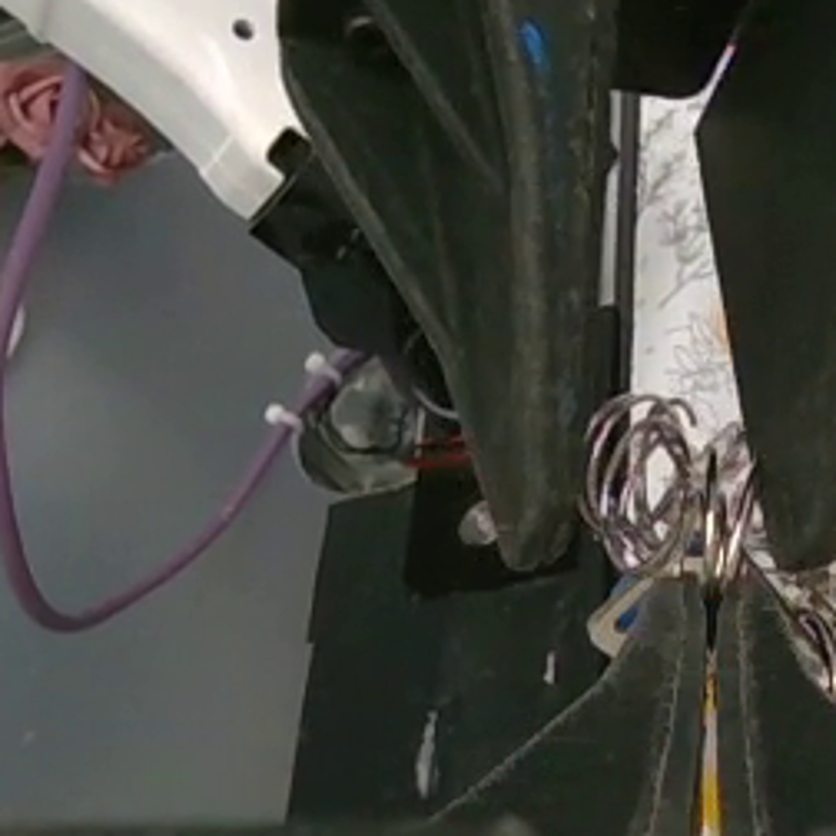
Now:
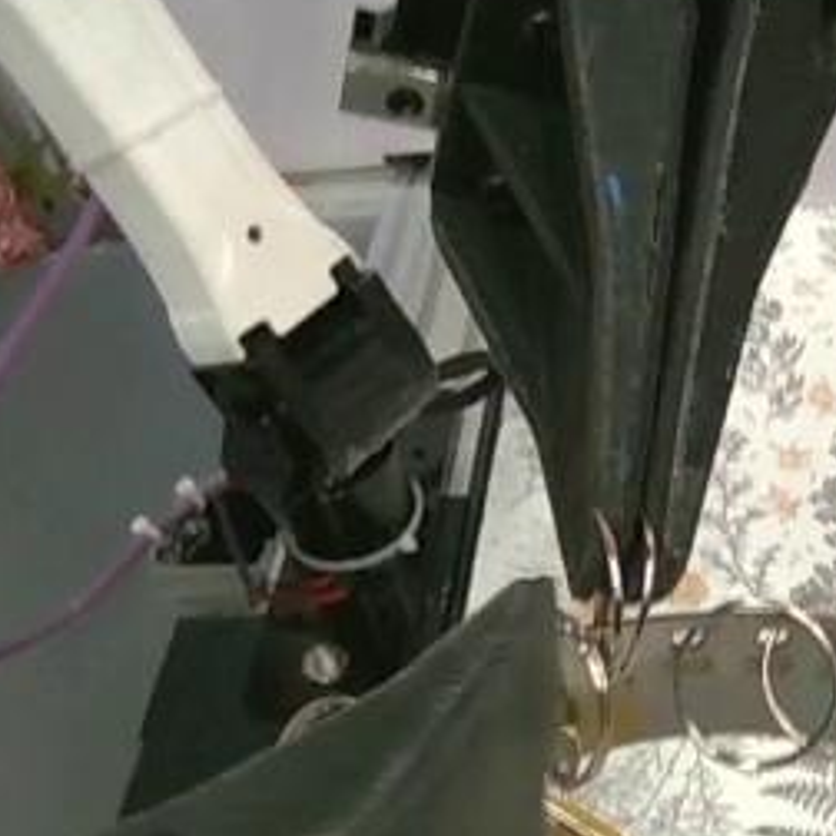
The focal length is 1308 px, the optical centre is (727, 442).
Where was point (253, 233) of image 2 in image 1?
[241, 29]
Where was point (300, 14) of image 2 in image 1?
out of view
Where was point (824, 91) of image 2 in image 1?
moved
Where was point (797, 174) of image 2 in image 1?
moved
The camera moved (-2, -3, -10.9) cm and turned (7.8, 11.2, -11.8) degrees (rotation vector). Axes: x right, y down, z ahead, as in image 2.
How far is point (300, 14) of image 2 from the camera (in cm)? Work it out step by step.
Match in image 1: out of view, so can't triangulate
Estimated depth ≈ 77.3 cm
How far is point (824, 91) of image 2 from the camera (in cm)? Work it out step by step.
Match in image 1: it moved, so can't triangulate
Estimated depth ≈ 17.0 cm
